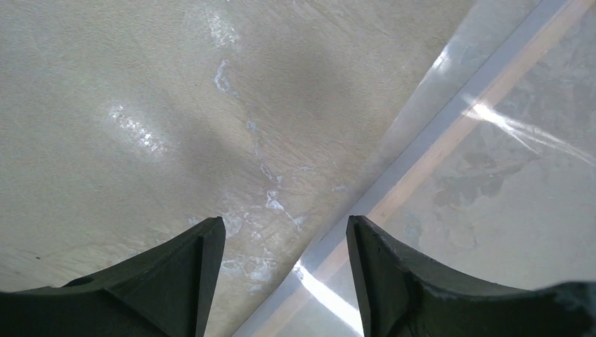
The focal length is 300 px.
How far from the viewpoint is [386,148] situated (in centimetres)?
21.1

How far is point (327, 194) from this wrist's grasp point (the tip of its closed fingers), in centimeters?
7.2

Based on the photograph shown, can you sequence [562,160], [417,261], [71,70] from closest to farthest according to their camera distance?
[417,261]
[71,70]
[562,160]

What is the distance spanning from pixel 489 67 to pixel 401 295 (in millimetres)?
188

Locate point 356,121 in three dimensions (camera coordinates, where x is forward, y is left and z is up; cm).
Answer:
(20.1, -3.6, 3.3)

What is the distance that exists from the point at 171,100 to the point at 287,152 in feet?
0.254

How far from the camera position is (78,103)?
6.76 inches

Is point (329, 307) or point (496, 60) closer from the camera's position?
point (496, 60)

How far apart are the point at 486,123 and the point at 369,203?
10.2cm

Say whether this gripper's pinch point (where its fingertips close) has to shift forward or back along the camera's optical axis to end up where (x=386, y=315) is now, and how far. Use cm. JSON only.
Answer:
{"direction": "back", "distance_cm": 5.3}

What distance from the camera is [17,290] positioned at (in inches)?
7.99

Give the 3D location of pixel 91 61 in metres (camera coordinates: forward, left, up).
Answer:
(0.166, 0.117, 0.061)

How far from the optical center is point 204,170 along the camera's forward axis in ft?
0.642

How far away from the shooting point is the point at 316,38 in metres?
0.179

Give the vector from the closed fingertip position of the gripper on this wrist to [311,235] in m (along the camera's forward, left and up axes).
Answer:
(0.077, -0.014, -0.023)

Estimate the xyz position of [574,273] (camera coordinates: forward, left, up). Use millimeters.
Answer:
(284, -258, -97)

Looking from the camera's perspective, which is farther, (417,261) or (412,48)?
(412,48)

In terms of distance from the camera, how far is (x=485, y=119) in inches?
8.47

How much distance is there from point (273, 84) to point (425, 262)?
136 millimetres

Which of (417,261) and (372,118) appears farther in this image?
(372,118)

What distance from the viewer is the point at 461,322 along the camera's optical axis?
52 mm

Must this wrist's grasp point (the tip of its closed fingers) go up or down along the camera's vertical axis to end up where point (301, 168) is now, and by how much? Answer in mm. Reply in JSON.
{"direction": "up", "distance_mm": 27}

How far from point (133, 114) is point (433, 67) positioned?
0.190m

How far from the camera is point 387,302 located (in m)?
0.094

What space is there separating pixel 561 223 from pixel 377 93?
211 mm

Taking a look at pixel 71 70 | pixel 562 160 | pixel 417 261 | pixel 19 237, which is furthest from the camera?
pixel 562 160

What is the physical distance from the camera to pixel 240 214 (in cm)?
21.0
